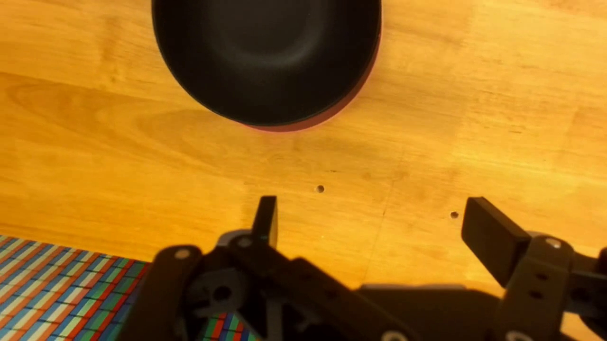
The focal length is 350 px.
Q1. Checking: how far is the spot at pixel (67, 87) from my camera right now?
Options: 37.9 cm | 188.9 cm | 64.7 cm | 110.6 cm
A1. 37.9 cm

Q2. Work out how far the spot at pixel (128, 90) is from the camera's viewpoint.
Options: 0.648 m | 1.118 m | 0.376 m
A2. 0.376 m

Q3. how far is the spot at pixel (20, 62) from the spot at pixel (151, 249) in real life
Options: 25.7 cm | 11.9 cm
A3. 25.7 cm

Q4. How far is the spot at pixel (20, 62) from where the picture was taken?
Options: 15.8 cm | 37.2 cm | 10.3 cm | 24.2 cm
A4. 37.2 cm

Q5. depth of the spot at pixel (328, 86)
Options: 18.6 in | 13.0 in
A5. 13.0 in

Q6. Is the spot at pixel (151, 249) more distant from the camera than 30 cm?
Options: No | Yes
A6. Yes

